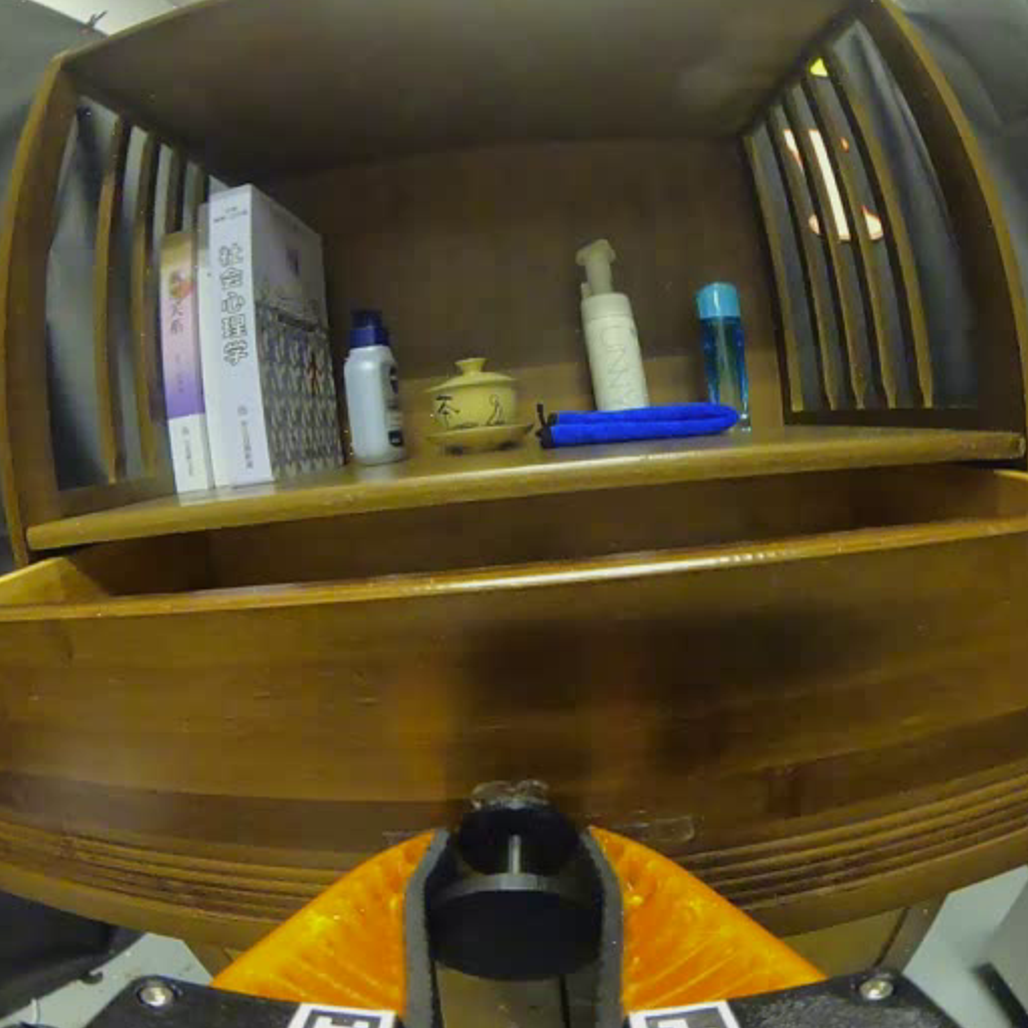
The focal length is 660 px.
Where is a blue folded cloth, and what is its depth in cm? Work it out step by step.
Location: (640, 423)
Edge pixels: (543, 431), (738, 419)
Size in the image = √((738 - 543)² + (431 - 419)²) = 195 px
Actual size ≈ 13.9 cm
Depth = focal length × actual size / size in the image = 660 × 13.9 / 195 = 47.0 cm
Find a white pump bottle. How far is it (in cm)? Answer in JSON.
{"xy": [608, 332], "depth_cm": 50.2}
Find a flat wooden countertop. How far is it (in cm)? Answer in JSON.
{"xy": [815, 447], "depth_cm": 26.9}
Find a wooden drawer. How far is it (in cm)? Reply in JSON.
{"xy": [536, 699], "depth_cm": 14.3}
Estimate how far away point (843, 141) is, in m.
0.34
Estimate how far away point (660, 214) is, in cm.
55.2
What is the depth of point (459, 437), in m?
0.50
